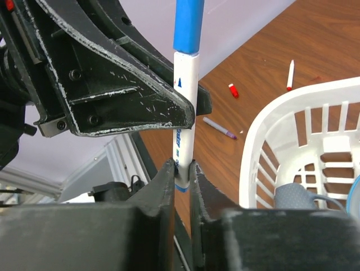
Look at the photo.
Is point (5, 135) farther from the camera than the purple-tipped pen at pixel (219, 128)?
no
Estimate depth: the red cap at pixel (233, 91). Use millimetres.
541 mm
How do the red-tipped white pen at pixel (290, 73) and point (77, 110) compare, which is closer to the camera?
point (77, 110)
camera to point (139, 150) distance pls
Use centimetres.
62.5 cm
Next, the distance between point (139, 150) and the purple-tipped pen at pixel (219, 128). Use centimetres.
24.0 cm
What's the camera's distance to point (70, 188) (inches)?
26.8 in
